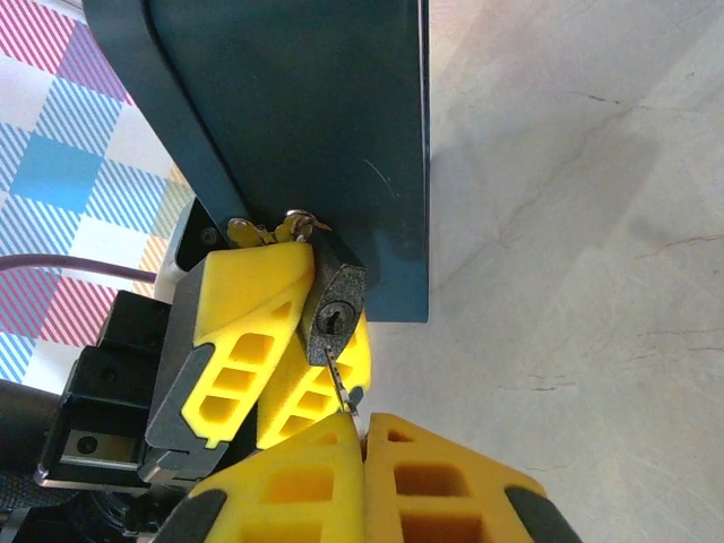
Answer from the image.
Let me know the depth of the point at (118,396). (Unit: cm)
approx. 15.2 cm

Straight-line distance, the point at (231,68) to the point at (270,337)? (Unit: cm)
approx. 6.9 cm

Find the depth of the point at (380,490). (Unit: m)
approx. 0.063 m

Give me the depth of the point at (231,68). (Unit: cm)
approx. 10.6 cm

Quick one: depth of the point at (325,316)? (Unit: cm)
approx. 12.1 cm

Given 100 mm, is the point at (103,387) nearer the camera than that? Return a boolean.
false

